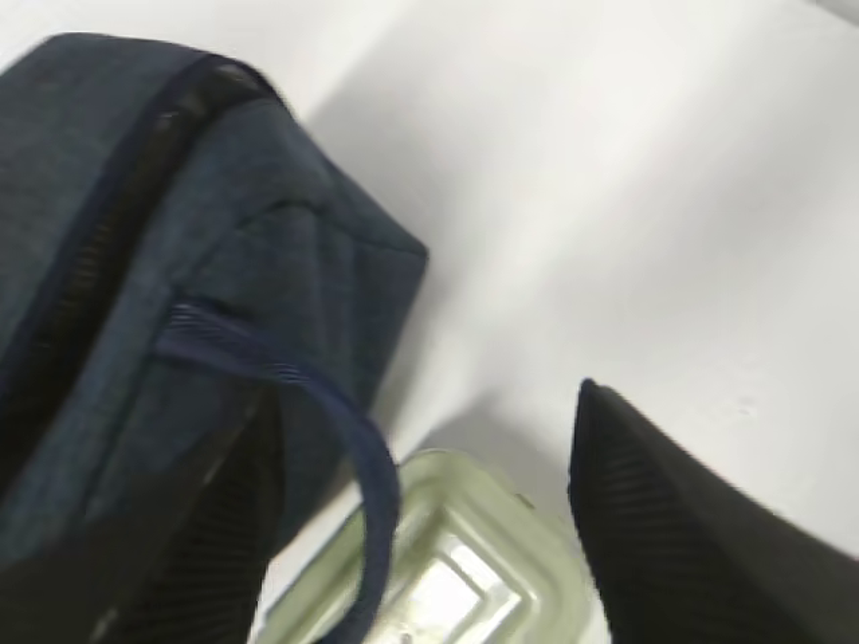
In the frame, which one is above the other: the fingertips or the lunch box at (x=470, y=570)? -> The fingertips appear above the lunch box at (x=470, y=570) in the frame.
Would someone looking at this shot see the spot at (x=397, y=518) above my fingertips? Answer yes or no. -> No.
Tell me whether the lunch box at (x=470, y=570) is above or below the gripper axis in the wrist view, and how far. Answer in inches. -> Move 5.9 inches down.
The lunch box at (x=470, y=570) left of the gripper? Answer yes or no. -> No
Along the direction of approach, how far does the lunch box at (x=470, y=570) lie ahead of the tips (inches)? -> 4.3 inches in the pointing direction.
